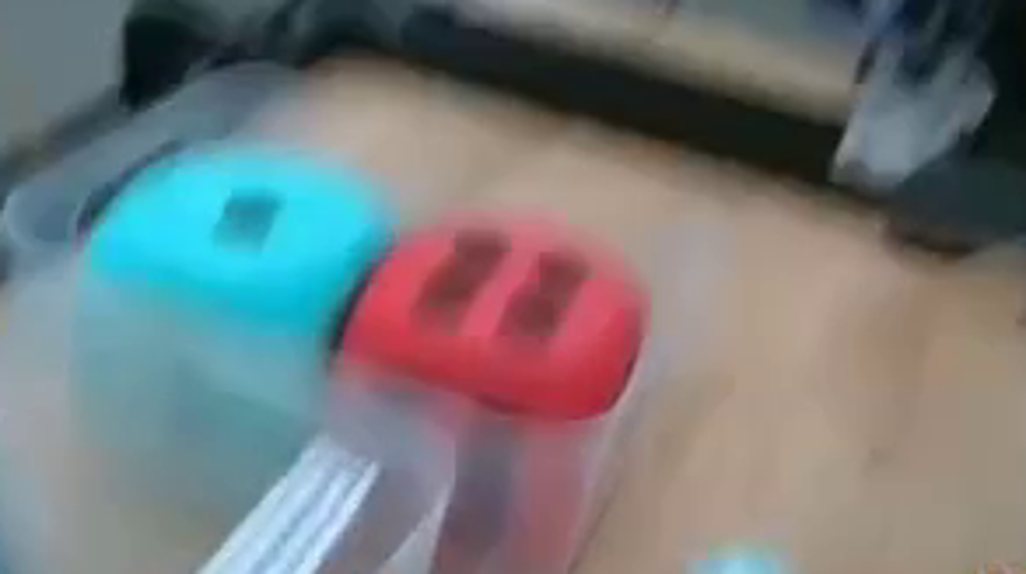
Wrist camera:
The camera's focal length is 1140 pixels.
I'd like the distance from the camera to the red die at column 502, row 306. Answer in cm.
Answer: Around 32 centimetres.
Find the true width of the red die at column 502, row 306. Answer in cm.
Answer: About 8 centimetres, judging by the image.
